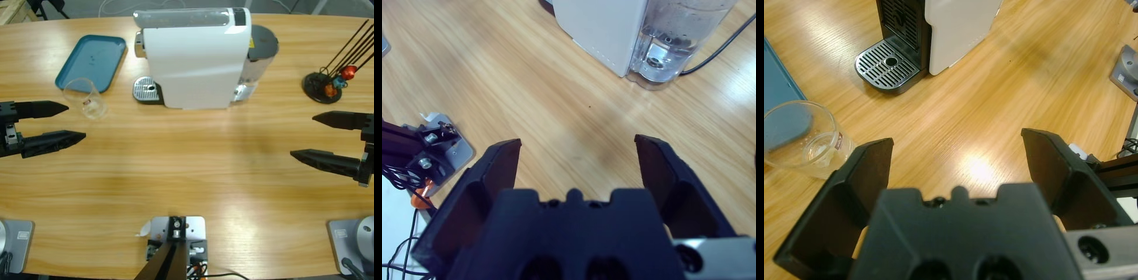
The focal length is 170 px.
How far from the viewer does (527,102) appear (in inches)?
12.23

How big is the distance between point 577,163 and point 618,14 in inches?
8.04

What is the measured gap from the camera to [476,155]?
0.973 feet

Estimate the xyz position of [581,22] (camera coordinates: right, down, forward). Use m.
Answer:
(0.013, -0.198, 0.271)

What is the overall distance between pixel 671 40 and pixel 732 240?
0.222m

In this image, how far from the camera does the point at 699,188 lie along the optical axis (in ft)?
0.228

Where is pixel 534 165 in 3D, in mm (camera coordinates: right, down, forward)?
(-65, 28, 284)

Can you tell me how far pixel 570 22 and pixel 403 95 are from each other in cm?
36.0

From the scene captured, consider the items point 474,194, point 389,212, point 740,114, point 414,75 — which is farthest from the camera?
point 414,75

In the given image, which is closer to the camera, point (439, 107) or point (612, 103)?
point (612, 103)

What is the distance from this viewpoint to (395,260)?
273mm

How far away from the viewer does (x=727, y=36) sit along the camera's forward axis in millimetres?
299

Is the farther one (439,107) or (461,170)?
(439,107)

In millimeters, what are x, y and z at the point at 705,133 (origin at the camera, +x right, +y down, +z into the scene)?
(203, -23, 268)

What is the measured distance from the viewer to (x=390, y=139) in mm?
217

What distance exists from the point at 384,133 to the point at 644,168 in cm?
30.5

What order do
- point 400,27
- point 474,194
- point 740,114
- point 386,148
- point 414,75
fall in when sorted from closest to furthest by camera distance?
point 474,194 → point 386,148 → point 740,114 → point 414,75 → point 400,27

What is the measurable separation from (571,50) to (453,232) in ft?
1.124

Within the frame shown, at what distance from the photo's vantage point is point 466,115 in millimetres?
318

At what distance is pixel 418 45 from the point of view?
1.218ft

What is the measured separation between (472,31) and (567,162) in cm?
34.7

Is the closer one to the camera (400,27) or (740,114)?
(740,114)

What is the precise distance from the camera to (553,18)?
0.347m
